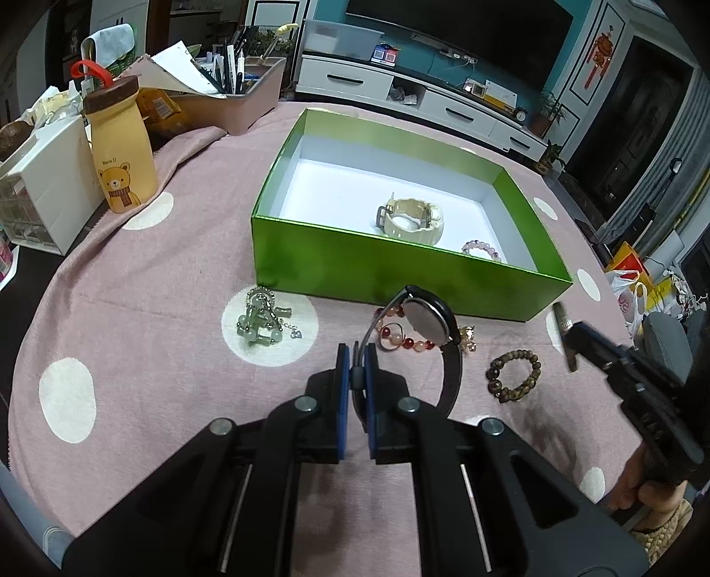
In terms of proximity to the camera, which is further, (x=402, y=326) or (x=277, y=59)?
(x=277, y=59)

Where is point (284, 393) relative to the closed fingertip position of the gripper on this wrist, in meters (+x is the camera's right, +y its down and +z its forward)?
(-0.046, 0.039, 0.034)

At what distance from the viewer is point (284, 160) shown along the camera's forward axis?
21.6 cm

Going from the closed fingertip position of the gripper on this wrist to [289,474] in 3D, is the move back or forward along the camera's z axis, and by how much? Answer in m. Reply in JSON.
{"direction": "back", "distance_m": 0.080}

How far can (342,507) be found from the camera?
12.6 cm

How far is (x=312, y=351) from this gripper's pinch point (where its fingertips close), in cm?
6.5

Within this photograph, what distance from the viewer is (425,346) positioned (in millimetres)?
207

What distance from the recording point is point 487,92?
63.19 inches

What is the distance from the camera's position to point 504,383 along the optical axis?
0.671ft

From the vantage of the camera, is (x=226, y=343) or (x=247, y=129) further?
(x=247, y=129)

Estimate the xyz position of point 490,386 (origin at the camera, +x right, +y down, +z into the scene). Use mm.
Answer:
(113, 88, 196)

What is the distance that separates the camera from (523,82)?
4.845ft

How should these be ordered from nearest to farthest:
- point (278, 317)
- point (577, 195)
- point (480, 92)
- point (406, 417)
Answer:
point (406, 417), point (278, 317), point (480, 92), point (577, 195)

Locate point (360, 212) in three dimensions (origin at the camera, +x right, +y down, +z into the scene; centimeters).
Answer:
(0.6, -7.4, 28.5)

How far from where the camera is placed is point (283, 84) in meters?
1.472

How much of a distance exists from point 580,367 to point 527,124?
242.8 cm

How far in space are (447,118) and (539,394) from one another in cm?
195.7

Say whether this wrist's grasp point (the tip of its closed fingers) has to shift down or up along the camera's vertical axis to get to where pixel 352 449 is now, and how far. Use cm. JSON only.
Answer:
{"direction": "down", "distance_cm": 7.4}

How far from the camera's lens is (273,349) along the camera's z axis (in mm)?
180

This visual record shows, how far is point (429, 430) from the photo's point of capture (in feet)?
0.215

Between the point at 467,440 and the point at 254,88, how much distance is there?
1.458 ft

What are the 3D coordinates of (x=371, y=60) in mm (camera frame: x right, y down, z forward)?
(106, -1429, 1332)

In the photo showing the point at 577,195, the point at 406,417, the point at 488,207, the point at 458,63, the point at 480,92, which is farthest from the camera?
the point at 577,195

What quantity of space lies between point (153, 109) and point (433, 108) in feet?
6.013

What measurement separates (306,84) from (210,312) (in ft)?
5.884

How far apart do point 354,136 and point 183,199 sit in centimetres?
20.9

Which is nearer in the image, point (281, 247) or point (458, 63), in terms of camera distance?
point (281, 247)
